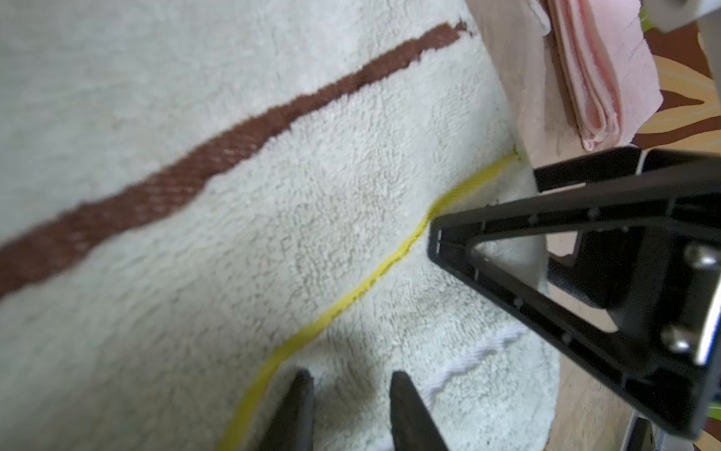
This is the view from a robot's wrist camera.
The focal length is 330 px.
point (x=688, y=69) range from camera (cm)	39.7
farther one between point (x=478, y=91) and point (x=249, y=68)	point (x=478, y=91)
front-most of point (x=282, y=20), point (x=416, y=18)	point (x=282, y=20)
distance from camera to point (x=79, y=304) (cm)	6.4
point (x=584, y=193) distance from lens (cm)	9.5
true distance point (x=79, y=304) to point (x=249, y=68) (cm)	5.7
